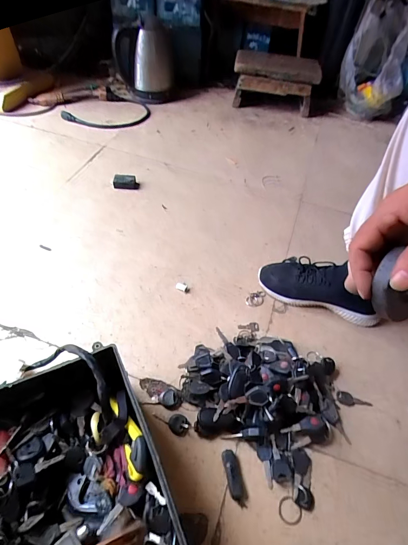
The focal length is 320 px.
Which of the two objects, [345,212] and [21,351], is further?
[345,212]

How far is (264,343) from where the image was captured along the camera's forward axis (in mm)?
586

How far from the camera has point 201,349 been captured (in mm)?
567

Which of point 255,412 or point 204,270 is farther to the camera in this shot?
point 204,270

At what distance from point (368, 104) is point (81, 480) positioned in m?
1.413

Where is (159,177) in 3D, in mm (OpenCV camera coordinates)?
(-120, -254, 868)

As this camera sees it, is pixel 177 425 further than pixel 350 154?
No

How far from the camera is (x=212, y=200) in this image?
86.3cm

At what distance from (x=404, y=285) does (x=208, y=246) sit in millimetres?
524

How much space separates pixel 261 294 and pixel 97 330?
1.084 feet

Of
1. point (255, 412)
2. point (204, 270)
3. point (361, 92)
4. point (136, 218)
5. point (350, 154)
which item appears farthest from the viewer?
point (361, 92)

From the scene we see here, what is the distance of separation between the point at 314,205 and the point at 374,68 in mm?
923

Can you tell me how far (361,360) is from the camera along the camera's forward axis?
0.602 meters

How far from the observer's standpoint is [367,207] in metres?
0.503

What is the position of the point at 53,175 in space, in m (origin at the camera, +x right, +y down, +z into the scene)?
(-0.397, -0.256, 0.853)

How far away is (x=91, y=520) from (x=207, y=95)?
1.258 meters

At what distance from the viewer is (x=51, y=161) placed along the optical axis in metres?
0.892

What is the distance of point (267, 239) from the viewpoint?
0.765 meters

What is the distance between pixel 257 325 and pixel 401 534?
355mm

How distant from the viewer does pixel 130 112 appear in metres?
1.030

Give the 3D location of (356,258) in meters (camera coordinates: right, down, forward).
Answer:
(0.131, -0.012, 0.275)

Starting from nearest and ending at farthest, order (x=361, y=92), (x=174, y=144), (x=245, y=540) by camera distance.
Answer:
(x=245, y=540)
(x=174, y=144)
(x=361, y=92)

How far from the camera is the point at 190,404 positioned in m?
0.524
